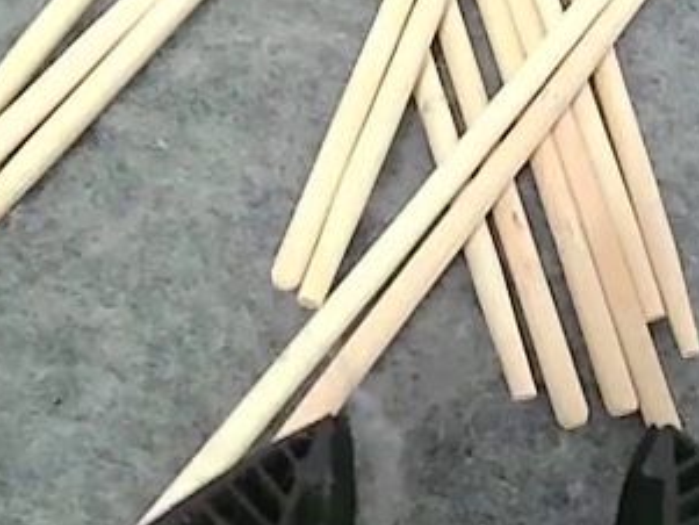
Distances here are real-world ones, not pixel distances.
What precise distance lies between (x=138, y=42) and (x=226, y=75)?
1.7 cm

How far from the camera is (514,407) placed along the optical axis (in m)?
0.179

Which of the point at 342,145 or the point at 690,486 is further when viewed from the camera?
the point at 342,145

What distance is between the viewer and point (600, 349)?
0.181 m

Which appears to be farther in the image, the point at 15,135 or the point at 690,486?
the point at 15,135

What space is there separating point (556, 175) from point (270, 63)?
5.8 centimetres

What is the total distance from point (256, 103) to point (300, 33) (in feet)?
0.059

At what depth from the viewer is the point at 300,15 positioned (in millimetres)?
206

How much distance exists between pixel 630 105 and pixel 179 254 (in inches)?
3.57

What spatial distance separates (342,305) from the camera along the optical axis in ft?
0.589

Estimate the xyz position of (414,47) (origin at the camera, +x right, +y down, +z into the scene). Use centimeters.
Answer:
(1.2, -4.1, 19.9)

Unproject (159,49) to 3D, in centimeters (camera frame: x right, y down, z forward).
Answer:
(-3.6, -4.0, 20.0)

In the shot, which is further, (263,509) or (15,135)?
(15,135)

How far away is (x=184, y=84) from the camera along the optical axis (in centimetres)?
19.7

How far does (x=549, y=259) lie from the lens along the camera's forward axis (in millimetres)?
190

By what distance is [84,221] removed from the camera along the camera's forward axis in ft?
0.606

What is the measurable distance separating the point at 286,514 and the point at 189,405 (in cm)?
6.2

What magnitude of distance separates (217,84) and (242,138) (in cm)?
1.2

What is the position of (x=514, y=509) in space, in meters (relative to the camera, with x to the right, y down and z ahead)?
(0.027, 0.041, 0.172)

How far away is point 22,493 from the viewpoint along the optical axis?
166mm

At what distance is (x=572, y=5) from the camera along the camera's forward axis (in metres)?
0.209
